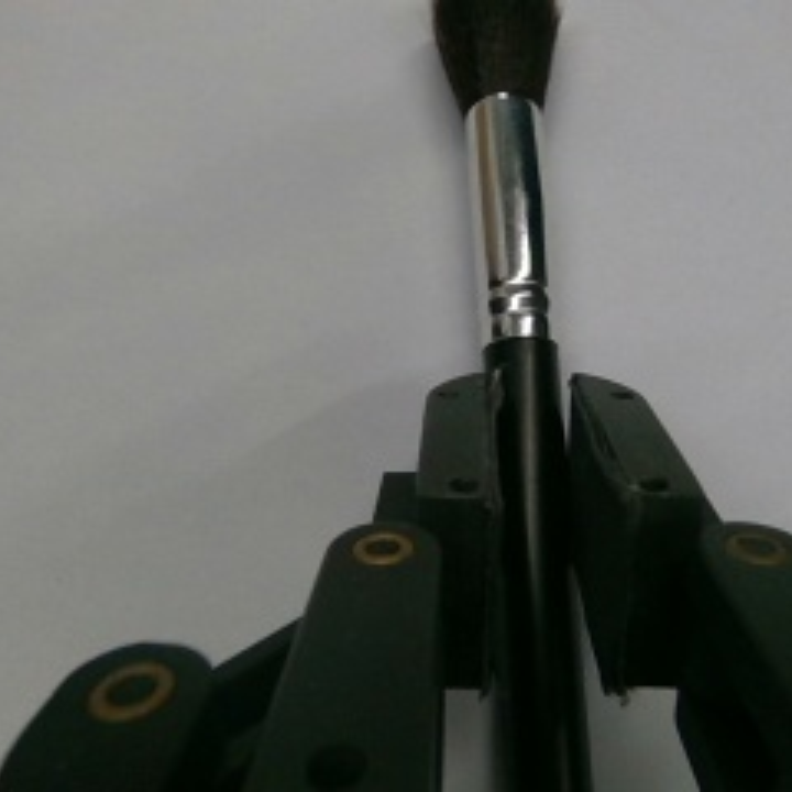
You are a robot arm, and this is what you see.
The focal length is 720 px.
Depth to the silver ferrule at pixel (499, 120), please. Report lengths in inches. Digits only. 4.3
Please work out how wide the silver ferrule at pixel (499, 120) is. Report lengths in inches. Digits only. 0.4
